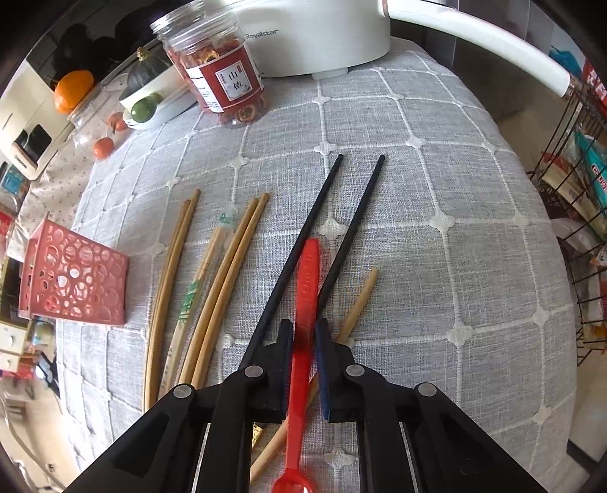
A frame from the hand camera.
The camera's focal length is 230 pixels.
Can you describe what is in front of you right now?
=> A round table covered with a grey checked cloth holds several wooden chopsticks, two black sticks and a long red spoon near my gripper. A pink basket stands on the left, and jars and a white appliance are at the back. To the right of the table is a black wire rack with packages in it.
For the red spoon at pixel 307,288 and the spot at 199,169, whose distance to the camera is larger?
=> spot at 199,169
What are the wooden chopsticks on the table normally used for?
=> They are normally used for picking up food when eating or cooking.
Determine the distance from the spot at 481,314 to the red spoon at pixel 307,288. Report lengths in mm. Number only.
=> 104
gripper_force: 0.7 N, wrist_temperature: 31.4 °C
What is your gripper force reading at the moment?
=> My gripper force reading is 0.7 N.
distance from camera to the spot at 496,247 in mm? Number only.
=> 113
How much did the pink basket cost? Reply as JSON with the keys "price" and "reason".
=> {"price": null, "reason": "I can't tell what the basket cost from a photo."}
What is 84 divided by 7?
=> It is 12.
